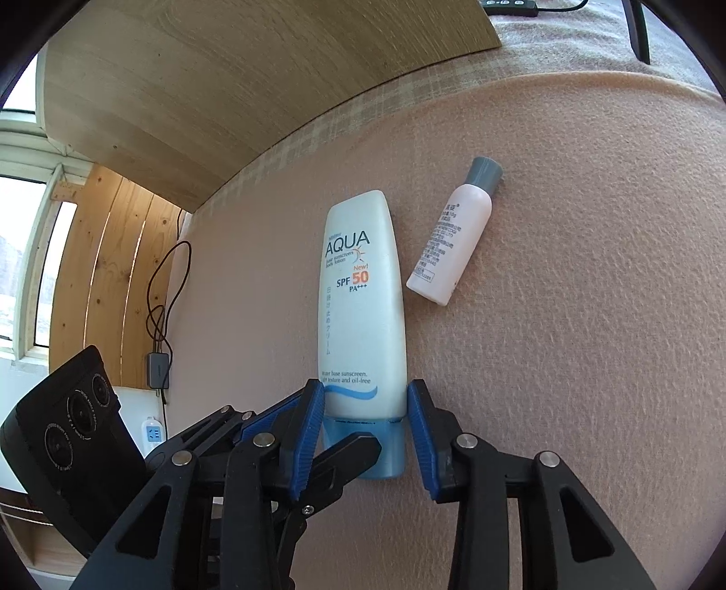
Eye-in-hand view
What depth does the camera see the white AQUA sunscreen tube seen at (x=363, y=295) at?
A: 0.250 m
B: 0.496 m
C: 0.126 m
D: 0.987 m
C
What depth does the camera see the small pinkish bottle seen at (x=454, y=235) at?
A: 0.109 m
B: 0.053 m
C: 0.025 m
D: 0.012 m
A
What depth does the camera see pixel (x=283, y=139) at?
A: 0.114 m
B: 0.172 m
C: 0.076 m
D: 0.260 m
D
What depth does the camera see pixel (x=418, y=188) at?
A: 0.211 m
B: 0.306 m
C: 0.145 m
C
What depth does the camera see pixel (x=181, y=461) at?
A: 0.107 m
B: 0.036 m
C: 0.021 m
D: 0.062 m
D
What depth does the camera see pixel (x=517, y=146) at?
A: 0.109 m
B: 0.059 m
A
